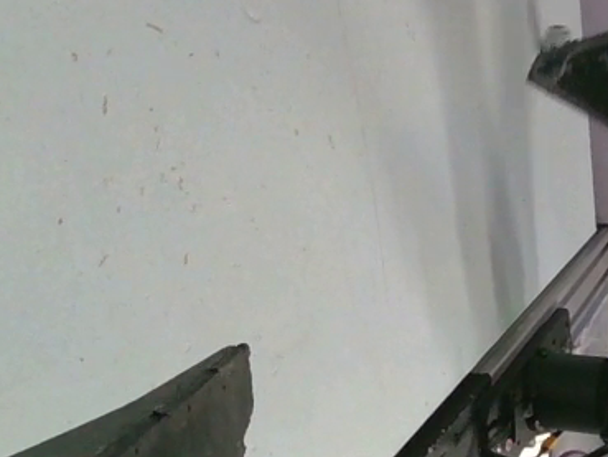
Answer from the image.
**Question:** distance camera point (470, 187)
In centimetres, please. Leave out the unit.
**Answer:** 48.4

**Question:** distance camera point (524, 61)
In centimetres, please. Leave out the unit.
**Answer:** 57.1

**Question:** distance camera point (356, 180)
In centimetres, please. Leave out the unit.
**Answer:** 37.4

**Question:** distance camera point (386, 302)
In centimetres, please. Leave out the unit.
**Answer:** 39.6

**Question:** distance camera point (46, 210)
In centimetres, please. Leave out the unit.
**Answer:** 23.8

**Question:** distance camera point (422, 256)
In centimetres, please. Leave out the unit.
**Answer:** 43.2

